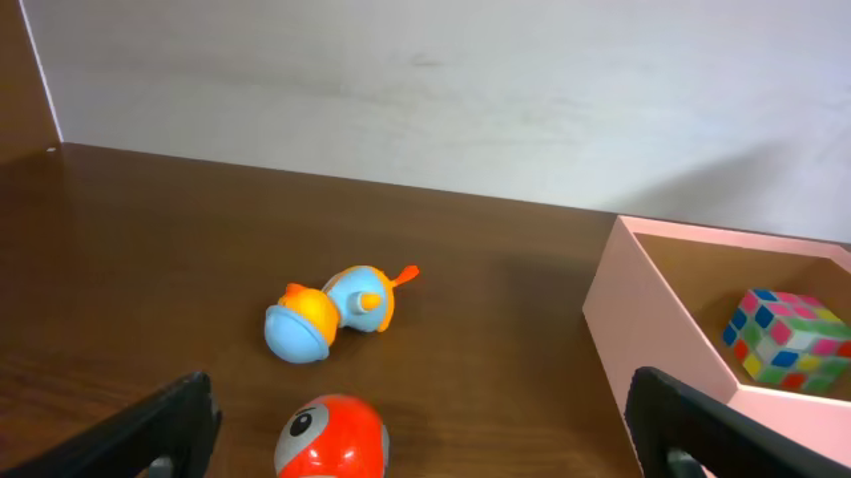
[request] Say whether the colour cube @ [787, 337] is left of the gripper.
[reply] No.
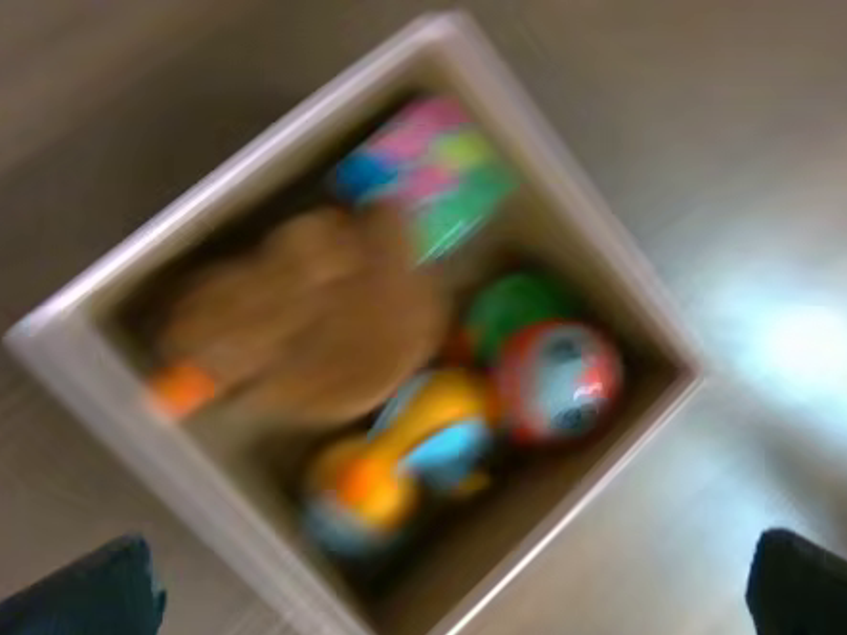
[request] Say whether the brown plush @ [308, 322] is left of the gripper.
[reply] Yes.
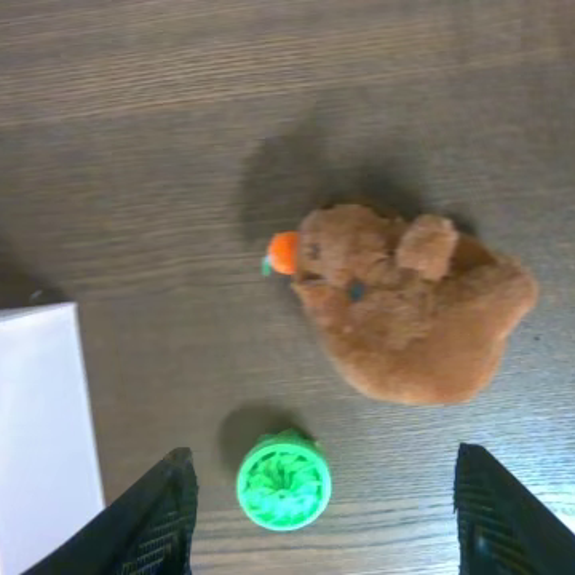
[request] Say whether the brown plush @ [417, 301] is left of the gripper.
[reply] No.
